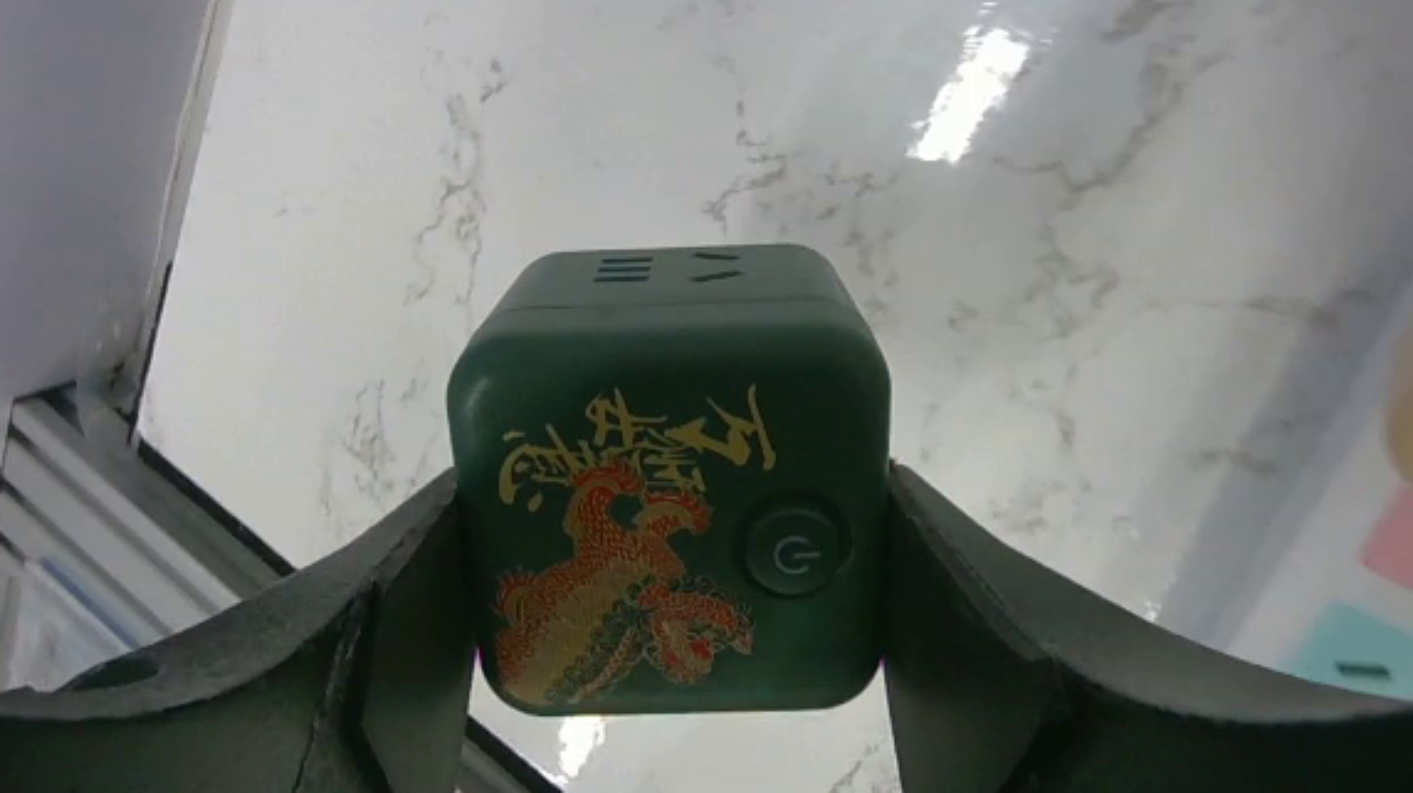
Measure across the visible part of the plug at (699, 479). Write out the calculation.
Physical size ≈ 5.3 cm
Endpoints: (459, 484), (888, 476)
Size in pixels = √((888 - 459)² + (484 - 476)²) = 429 px
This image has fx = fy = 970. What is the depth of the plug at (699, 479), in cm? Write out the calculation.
Depth = focal length · physical size / size in pixels = 970 · 5.3 / 429 = 12.0 cm
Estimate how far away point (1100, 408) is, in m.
0.21
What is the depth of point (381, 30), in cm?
26.3
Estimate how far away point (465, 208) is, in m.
0.27
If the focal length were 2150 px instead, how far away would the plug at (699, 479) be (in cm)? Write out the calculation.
Depth = focal length · physical size / size in pixels = 2150 · 5.3 / 429 = 26.6 cm
